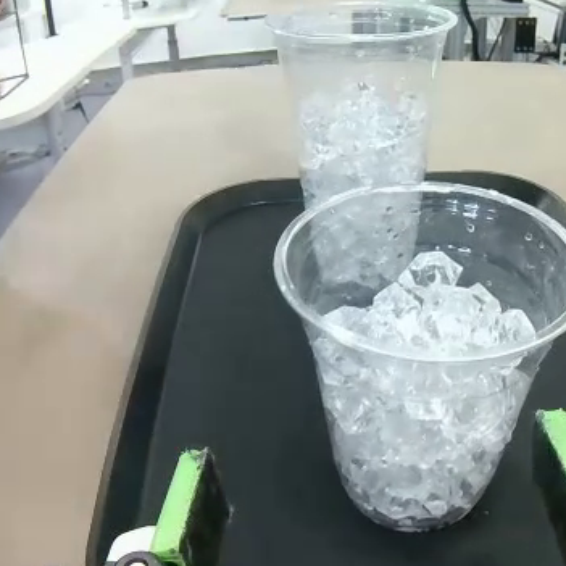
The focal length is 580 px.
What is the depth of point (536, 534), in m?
0.20
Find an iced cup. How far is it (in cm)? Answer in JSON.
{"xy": [421, 447], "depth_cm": 16.7}
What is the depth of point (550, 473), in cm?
12.2
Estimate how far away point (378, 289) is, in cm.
20.4
